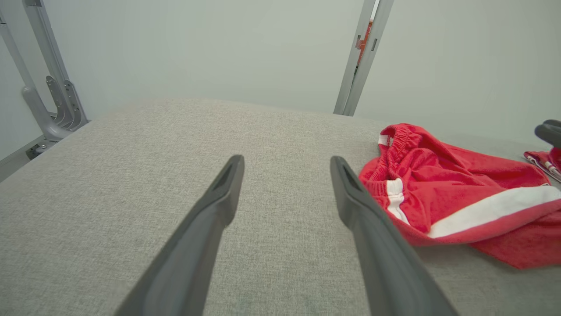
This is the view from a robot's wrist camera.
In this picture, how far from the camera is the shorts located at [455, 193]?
20.8 centimetres
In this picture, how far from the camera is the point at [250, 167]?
26.9 centimetres
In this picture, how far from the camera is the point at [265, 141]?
32.1 centimetres
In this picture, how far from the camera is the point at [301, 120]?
40.0 centimetres
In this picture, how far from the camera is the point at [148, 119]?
34.8 centimetres
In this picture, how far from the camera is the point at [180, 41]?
66.5 centimetres
